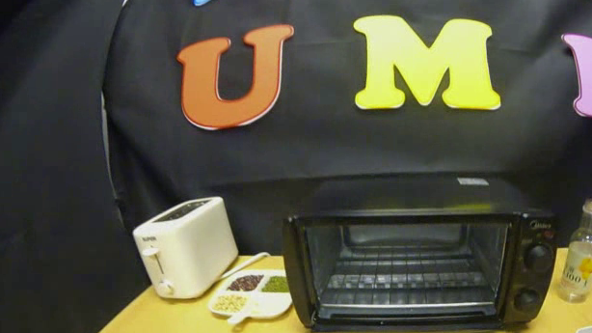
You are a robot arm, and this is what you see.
Q: What's the distance to the white toaster at x=185, y=245 from the camera position?
A: Approximately 51.1 centimetres.
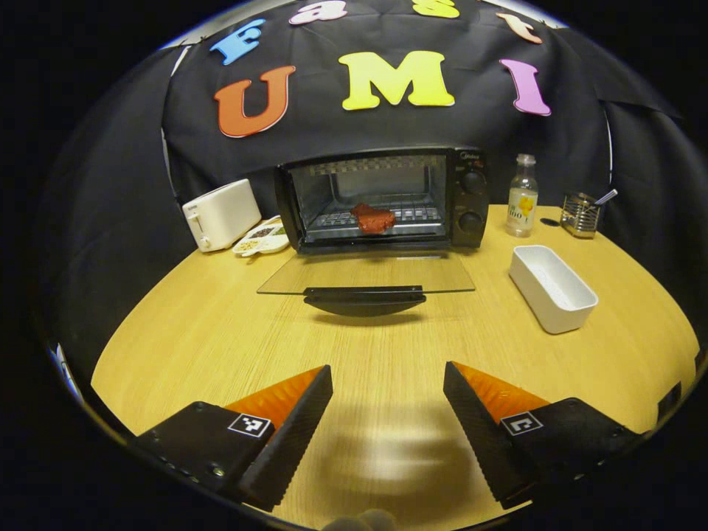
Q: What's the distance to the surface at x=366, y=113 from the camera position?
A: Approximately 54.5 centimetres.
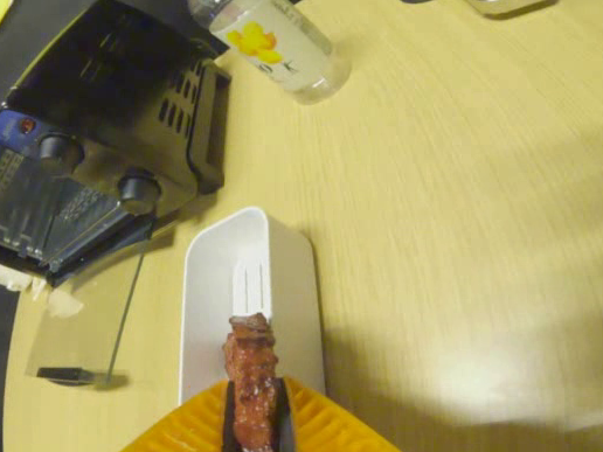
Q: What's the distance to the bottle at x=254, y=25 from the camera position?
A: Approximately 20.5 centimetres.
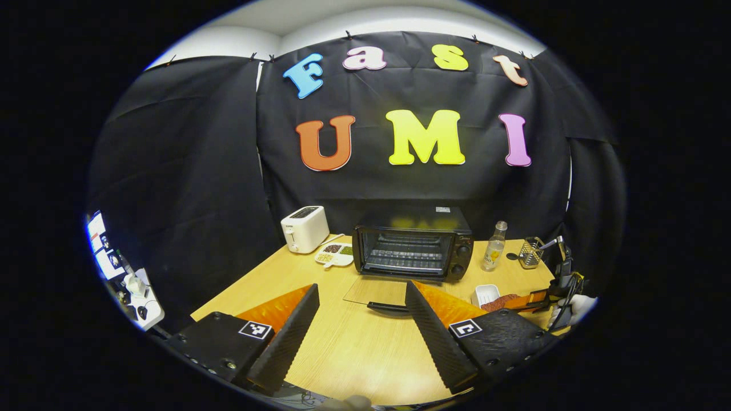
Q: What's the distance to the surface at x=404, y=135 from the camera position?
A: Approximately 70.9 centimetres.
